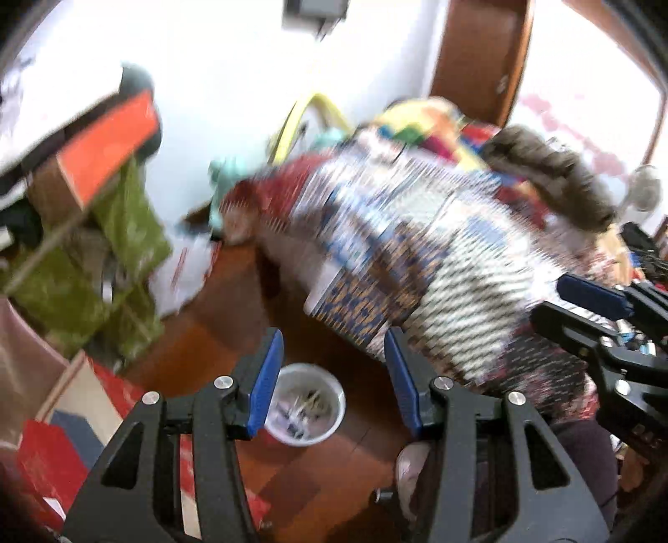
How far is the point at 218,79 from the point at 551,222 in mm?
1298

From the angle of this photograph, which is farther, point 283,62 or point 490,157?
point 283,62

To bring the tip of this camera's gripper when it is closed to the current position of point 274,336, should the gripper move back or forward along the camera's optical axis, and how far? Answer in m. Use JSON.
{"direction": "back", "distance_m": 0.022}

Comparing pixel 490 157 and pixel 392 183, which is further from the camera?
pixel 490 157

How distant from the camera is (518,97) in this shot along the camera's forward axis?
54.10 inches

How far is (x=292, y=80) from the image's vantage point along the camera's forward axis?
103.2cm

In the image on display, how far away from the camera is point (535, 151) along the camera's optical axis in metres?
0.575

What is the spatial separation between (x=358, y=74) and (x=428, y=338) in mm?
1739

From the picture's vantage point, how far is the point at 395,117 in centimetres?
83.4

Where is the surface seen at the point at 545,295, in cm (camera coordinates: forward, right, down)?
(39.2, 43.4, 5.4)

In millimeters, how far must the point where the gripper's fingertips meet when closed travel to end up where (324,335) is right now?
707

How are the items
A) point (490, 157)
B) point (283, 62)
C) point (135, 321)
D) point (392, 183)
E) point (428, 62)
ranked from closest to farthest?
point (392, 183), point (135, 321), point (490, 157), point (283, 62), point (428, 62)

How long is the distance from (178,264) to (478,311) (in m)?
0.850

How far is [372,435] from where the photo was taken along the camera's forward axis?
0.611 meters

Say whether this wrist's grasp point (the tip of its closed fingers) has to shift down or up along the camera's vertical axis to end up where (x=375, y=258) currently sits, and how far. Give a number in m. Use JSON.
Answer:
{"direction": "up", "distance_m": 0.054}

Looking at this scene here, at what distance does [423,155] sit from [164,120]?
954mm

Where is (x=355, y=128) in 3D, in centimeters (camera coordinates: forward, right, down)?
(175.1, 16.1, -107.5)

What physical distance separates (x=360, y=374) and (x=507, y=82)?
3.014 meters

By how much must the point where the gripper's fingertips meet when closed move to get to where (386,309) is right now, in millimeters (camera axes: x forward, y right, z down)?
(339, 97, 41)

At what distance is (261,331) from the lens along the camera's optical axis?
2.605ft

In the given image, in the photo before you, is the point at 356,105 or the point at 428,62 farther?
the point at 428,62

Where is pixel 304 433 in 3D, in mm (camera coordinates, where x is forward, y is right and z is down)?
(575, -80, 436)

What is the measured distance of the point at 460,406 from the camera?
66 mm

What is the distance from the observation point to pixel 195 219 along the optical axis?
1.054 metres

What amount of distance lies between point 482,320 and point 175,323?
2.955 feet

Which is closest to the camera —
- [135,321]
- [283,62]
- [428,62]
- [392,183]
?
[392,183]

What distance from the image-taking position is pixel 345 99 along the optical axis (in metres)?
1.442
